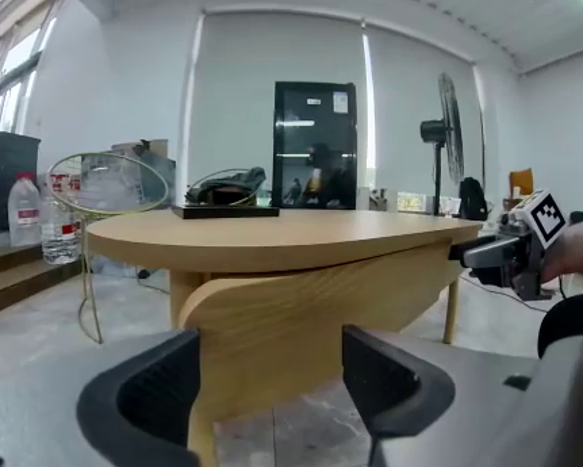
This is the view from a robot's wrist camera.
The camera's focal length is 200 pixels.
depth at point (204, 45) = 1.5 m
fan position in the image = (449, 134)
